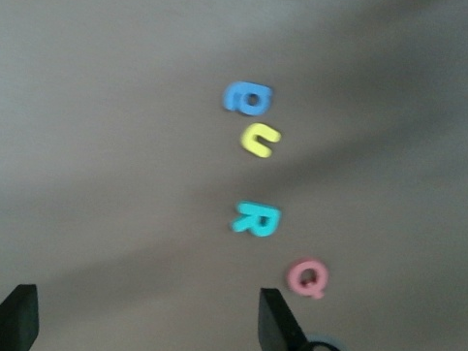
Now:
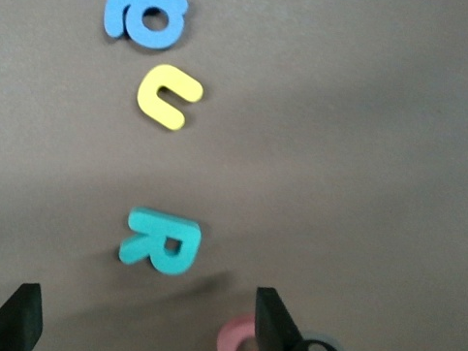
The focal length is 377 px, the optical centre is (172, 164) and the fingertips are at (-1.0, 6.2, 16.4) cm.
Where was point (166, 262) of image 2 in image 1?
[259, 229]
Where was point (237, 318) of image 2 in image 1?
[300, 260]
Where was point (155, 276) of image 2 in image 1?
[253, 237]
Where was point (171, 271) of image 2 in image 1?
[262, 235]
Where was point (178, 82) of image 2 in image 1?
[266, 132]
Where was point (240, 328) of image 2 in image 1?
[301, 265]
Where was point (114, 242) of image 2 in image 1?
[227, 220]
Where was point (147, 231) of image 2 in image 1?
[248, 213]
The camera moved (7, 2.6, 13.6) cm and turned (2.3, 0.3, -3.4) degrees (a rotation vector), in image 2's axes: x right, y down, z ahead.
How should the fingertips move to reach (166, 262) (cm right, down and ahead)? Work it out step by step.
Same point in image 1: (259, 229)
Lens distortion: small
With the camera's turn undone = (259, 229) rotated by (-2.3, -0.3, 3.4) degrees = (253, 250)
Disparity in x = 253 - 166 = 87 px
Pixels from centre = 253 - 172 = 81 px
Depth = (focal length * move right - pixels from centre * move ahead) / disparity = (377 * 7 - 81 * 13.6) / 87 = (2639 - 1101.6) / 87 = 1537.4 / 87 = 17.7 cm
Right of the camera = (x - centre x) * depth / focal length = (166 - 172) * 17.7 / 377 = -0.3 cm
Down from the camera = (y - centre y) * depth / focal length = (262 - 164) * 17.7 / 377 = 4.6 cm
Offset = (right, down, depth) - fingertips = (-0.3, 4.6, 17.7) - (-1.0, 6.2, 16.4) = (0.7, -1.6, 1.3) cm
Would the fingertips close on that exact spot? maybe
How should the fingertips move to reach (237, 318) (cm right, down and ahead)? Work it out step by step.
Same point in image 1: (300, 260)
Lens distortion: small
With the camera's turn undone = (300, 260) rotated by (-2.3, -0.3, 3.4) degrees = (293, 284)
Disparity in x = 293 - 237 = 56 px
Pixels from centre = 293 - 172 = 121 px
Depth = (focal length * move right - pixels from centre * move ahead) / disparity = (377 * 7 - 121 * 13.6) / 56 = (2639 - 1645.6) / 56 = 993.4 / 56 = 17.7 cm
Right of the camera = (x - centre x) * depth / focal length = (237 - 172) * 17.7 / 377 = 3.1 cm
Down from the camera = (y - centre y) * depth / focal length = (318 - 164) * 17.7 / 377 = 7.2 cm
Offset = (right, down, depth) - fingertips = (3.1, 7.2, 17.7) - (-1.0, 6.2, 16.4) = (4.1, 1.0, 1.3) cm
Would the fingertips close on that exact spot? maybe
